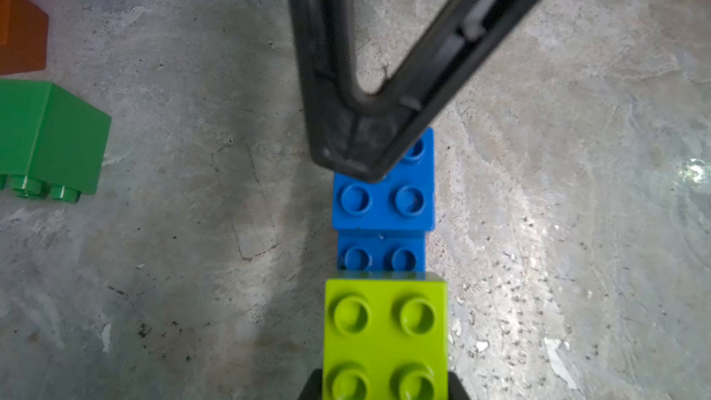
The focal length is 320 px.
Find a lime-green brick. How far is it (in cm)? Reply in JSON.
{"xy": [384, 332], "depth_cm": 7.9}
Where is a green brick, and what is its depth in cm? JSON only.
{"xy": [33, 135], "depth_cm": 12.8}
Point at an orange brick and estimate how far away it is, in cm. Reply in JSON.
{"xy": [7, 29], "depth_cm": 15.4}
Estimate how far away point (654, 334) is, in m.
0.141
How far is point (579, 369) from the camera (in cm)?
13.9
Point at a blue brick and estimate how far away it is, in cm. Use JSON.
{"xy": [378, 253], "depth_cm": 10.1}
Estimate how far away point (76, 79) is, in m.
0.168
